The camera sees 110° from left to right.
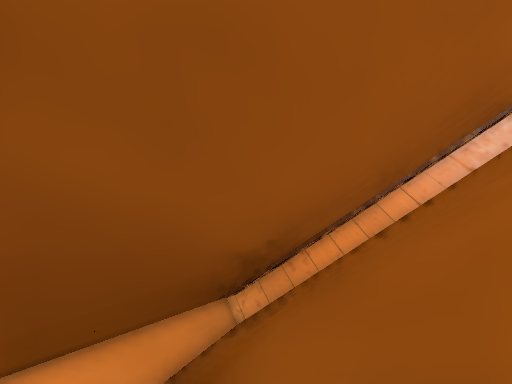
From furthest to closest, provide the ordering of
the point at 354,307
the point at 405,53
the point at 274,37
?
the point at 405,53 > the point at 354,307 > the point at 274,37

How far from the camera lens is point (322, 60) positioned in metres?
0.107

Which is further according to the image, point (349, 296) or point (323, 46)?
point (349, 296)

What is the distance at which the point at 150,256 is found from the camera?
0.604 ft

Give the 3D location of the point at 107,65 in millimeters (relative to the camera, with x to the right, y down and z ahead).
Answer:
(-52, -44, 63)

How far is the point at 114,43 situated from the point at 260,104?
0.228 ft

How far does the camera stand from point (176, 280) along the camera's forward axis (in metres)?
0.286

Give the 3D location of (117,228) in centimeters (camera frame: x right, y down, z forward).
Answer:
(-9.9, 2.6, 12.9)

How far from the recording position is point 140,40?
6.3cm

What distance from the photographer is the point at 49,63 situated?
0.186 feet

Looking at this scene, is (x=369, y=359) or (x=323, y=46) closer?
(x=369, y=359)

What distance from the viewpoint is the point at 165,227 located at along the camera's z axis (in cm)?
15.8

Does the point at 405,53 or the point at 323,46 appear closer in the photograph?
the point at 323,46

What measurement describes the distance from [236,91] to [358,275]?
21.6 cm

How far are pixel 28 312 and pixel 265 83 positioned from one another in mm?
261

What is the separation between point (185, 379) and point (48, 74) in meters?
0.365

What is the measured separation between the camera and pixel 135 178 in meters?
0.104

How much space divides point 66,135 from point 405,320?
0.496 ft

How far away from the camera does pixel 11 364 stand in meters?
0.216

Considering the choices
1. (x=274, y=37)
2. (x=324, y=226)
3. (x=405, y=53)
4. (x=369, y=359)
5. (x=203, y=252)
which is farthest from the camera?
(x=324, y=226)

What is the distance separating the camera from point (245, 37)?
78mm

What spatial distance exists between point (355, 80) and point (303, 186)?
13.7 centimetres

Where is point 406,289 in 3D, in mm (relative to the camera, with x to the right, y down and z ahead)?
(77, 50, 93)
